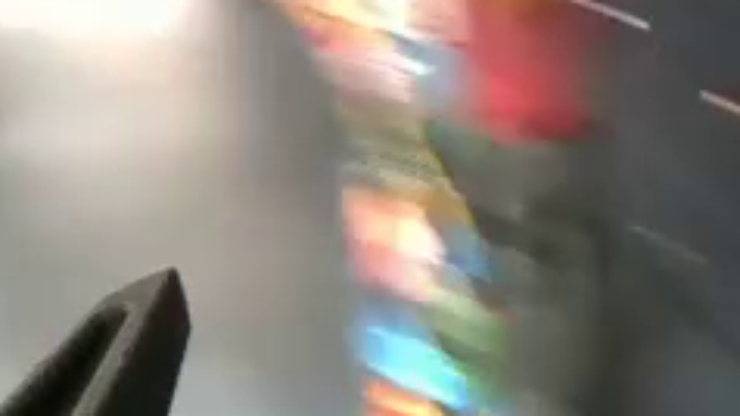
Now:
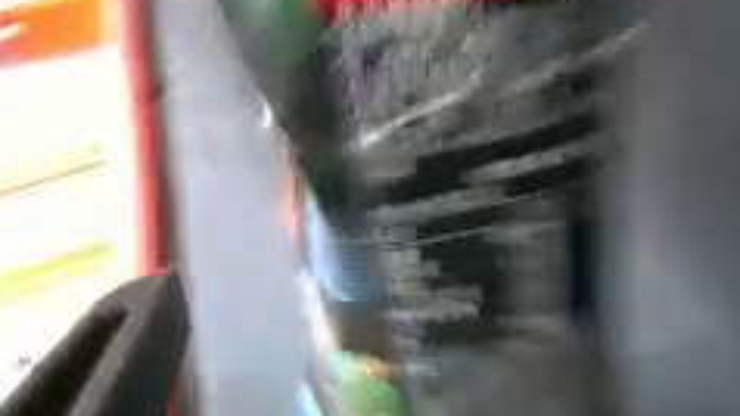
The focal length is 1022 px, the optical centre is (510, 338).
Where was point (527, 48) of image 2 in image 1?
moved
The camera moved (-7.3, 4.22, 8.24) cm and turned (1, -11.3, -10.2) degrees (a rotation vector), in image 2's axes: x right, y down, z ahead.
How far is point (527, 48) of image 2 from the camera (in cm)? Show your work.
Match in image 1: it moved, so can't triangulate
Depth ≈ 10.5 cm
